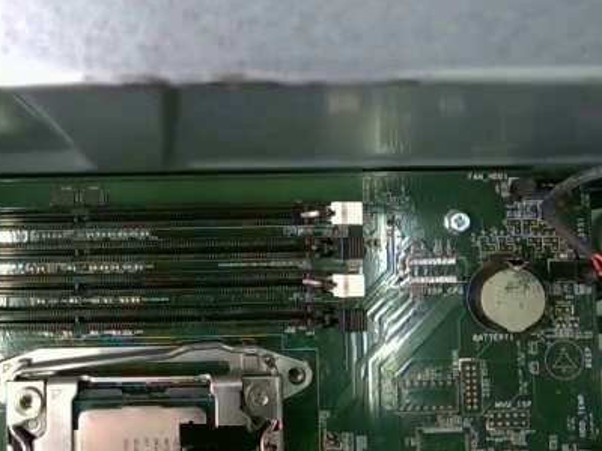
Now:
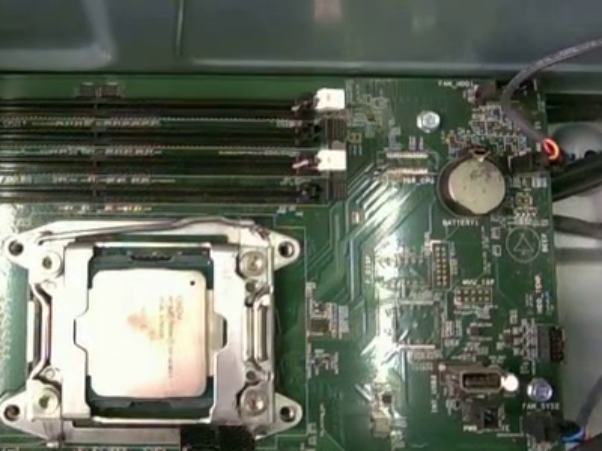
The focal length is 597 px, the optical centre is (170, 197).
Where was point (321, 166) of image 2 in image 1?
[336, 291]
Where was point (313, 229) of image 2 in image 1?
[327, 350]
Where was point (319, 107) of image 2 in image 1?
[334, 221]
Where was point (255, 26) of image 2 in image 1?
[258, 147]
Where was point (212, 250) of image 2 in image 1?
[213, 382]
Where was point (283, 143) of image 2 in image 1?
[292, 253]
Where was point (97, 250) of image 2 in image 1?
[82, 385]
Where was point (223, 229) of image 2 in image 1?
[224, 356]
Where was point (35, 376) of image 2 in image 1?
out of view
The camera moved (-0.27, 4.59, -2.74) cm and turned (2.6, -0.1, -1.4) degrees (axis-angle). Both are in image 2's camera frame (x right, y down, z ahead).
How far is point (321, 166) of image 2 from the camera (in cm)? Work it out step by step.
Same point in image 1: (336, 291)
Lens distortion: small
Without the rotation = (336, 291) rotated by (-2.6, 0.1, 1.4) degrees = (336, 323)
Parallax in y = 323 − 166 = 157 px
Pixels from centre = 323 − 197 = 126 px
Depth = (focal length × move down − pixels from centre × move ahead) / parallax = (597 × 4.59 − 126 × (-2.74)) / 157 = (2740.23 − (-345.24)) / 157 = 3085.47 / 157 = 19.7 cm
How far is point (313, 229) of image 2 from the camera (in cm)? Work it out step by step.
Same point in image 1: (327, 350)
Lens distortion: small
Without the rotation = (327, 350) rotated by (-2.6, 0.1, 1.4) degrees = (326, 383)
Parallax in y = 383 − 229 = 154 px
Pixels from centre = 383 − 197 = 186 px
Depth = (focal length × move down − pixels from centre × move ahead) / parallax = (597 × 4.59 − 186 × (-2.74)) / 154 = (2740.23 − (-509.64)) / 154 = 3249.87 / 154 = 21.1 cm
